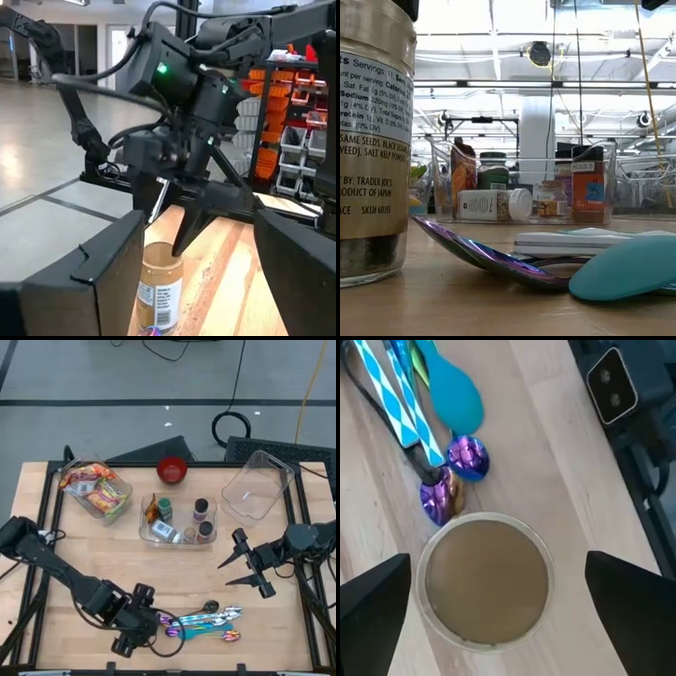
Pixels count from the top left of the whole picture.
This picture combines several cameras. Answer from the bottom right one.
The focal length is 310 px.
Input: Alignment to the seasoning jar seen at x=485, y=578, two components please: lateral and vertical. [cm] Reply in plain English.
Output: Roughly 0.3 cm to the left and 1.2 cm down.
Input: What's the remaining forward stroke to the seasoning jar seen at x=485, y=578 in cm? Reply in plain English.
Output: Roughly 0.8 cm.
